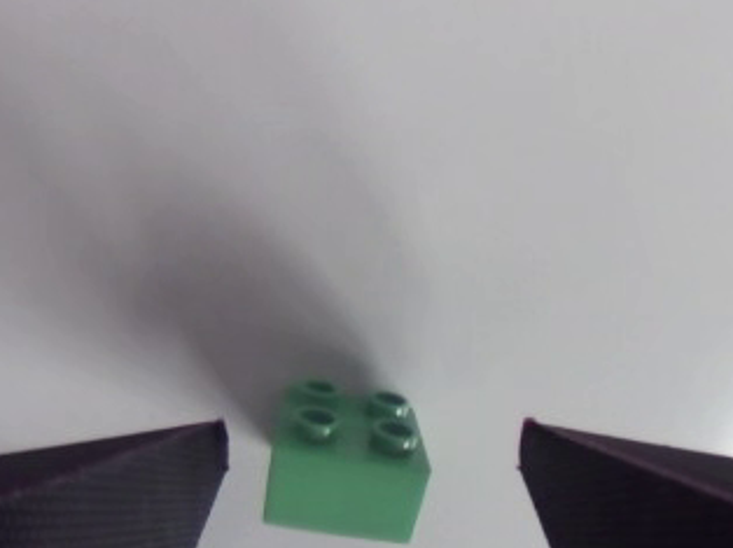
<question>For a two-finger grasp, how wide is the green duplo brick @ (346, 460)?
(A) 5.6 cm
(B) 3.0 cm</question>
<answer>B</answer>
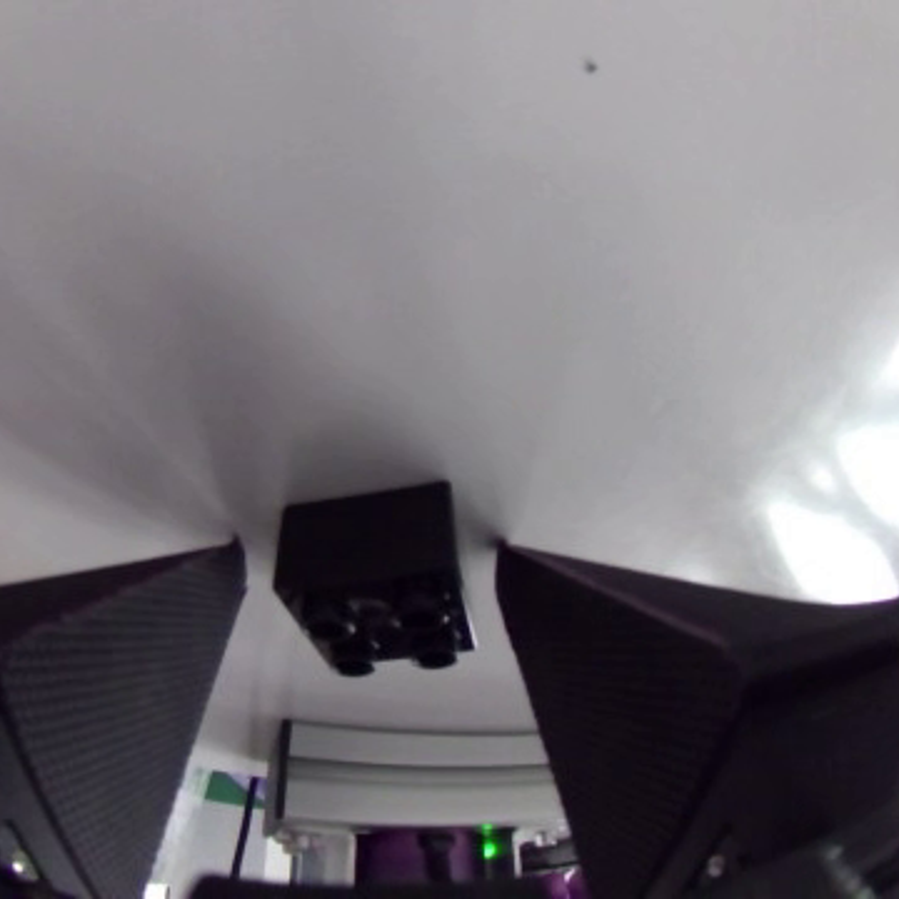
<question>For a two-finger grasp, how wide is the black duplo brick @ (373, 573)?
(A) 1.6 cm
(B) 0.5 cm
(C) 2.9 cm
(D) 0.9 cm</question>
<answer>C</answer>
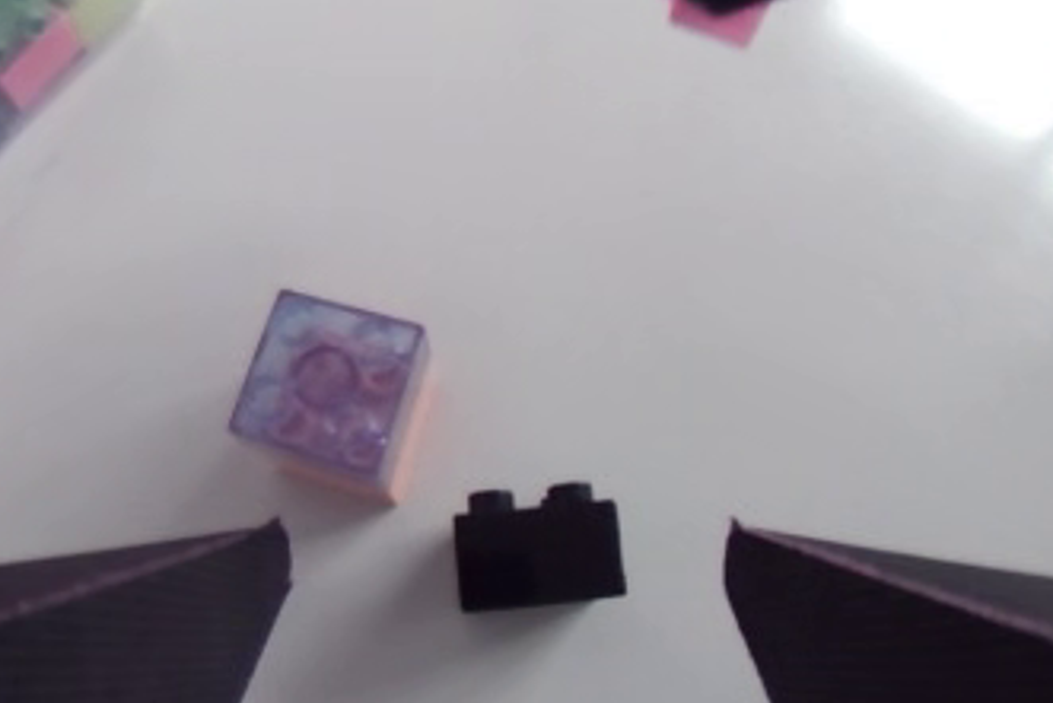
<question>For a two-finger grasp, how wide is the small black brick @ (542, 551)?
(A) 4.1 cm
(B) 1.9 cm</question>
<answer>B</answer>
